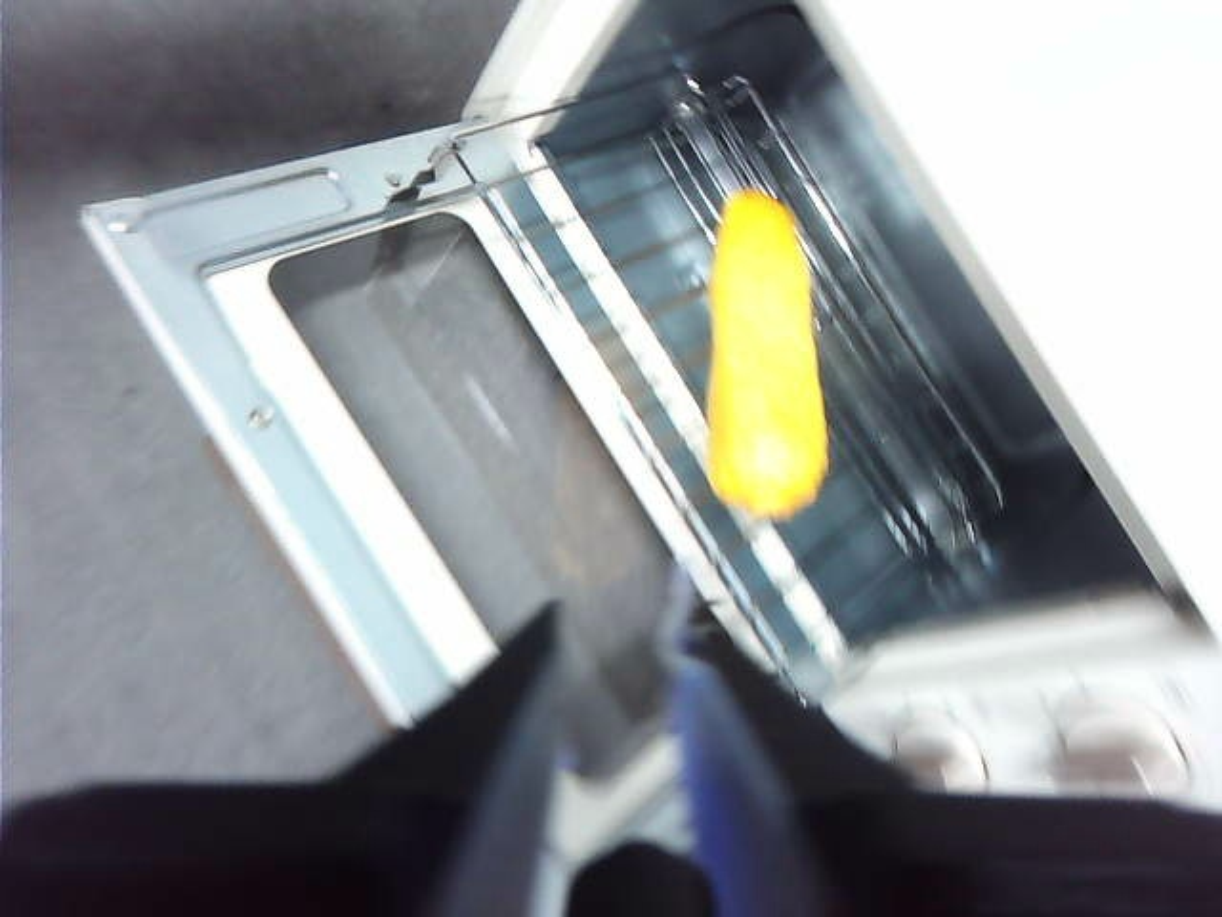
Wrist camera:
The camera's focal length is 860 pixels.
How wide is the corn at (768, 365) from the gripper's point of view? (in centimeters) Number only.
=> 3.8
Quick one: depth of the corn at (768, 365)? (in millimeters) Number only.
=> 302
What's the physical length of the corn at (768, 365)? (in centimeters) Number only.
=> 12.7
